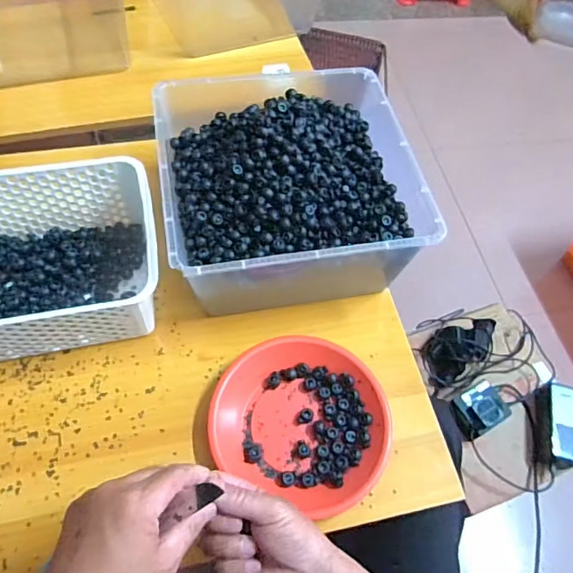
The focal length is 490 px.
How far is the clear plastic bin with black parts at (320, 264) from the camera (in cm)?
63.9
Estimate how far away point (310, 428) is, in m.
0.536
